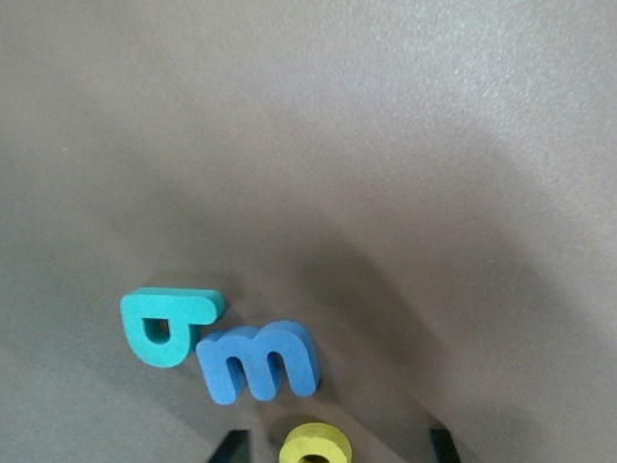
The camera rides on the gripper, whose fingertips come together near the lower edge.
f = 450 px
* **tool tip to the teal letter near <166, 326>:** 0.075 metres
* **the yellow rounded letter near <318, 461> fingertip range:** 0.008 metres
